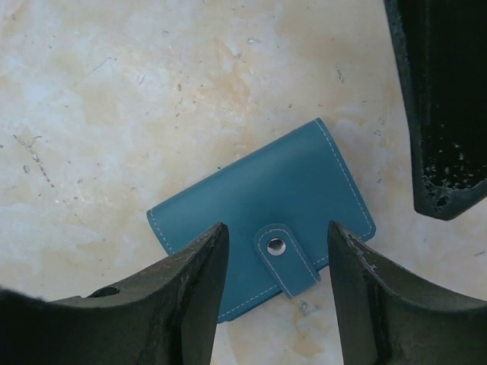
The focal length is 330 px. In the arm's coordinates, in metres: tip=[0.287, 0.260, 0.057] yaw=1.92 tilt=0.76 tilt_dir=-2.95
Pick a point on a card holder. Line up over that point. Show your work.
Card holder: at (284, 190)
Going straight down, the gripper lands at: (271, 218)
Offset right in the image ≈ 0.007 m
Offset up in the image ≈ 0.014 m
Image right, in the arm's axes = (cos(yaw), sin(yaw)) = (cos(1.92), sin(1.92)) = (-0.342, 0.940)
Image up, in the arm's axes = (-sin(yaw), cos(yaw)) = (-0.940, -0.342)
Move = offset right × image right + offset up × image up = 0.007 × (-0.342, 0.940) + 0.014 × (-0.940, -0.342) = (-0.016, 0.002) m
New position = tip + move = (0.287, 0.260) + (-0.016, 0.002) = (0.271, 0.262) m
Distance to move = √((-0.016)² + 0.002²) = 0.016 m
Already lined up (within 0.02 m)? 0.016 < 0.02, so yes
